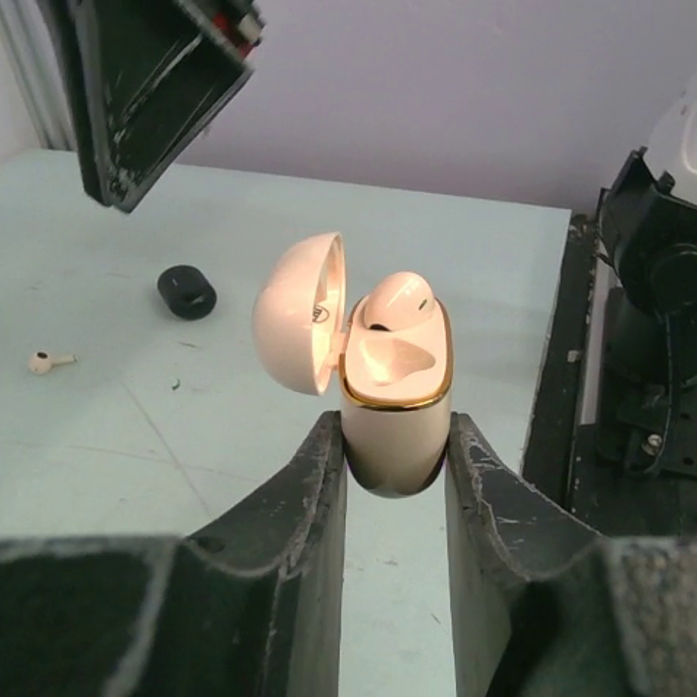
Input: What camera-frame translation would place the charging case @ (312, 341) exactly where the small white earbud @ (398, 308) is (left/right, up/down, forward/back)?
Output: 15 mm right, 7 mm up, 19 mm forward.
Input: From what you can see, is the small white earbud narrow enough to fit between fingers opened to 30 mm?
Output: Yes.
